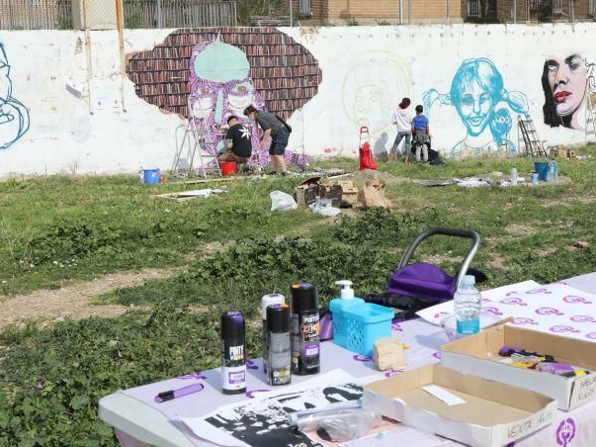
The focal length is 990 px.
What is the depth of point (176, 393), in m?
3.277
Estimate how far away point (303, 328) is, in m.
3.461
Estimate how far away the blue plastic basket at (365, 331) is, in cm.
367.4
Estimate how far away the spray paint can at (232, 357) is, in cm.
329.5
